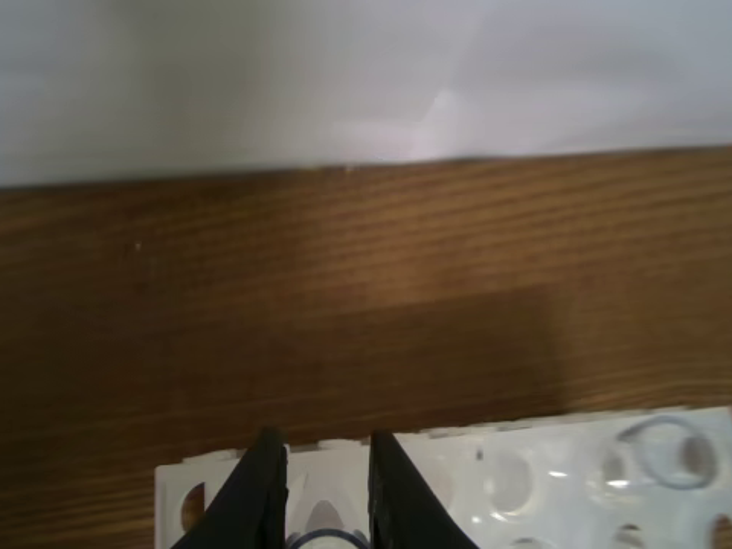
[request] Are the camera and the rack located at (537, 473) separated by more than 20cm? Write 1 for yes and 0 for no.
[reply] 0
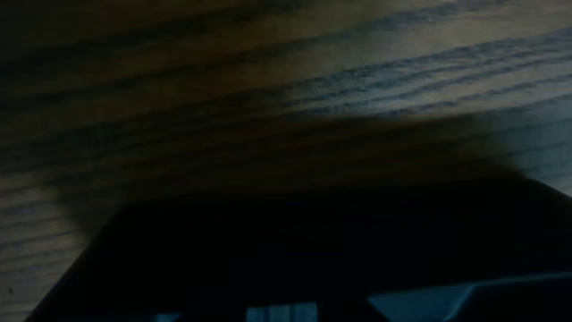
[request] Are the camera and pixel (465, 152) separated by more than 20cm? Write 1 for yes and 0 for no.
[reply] 0
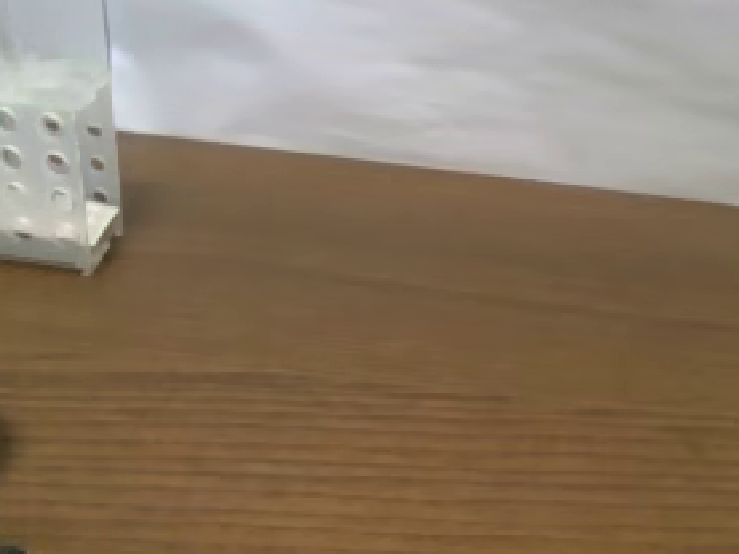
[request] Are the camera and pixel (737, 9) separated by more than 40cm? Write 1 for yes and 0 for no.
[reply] 1
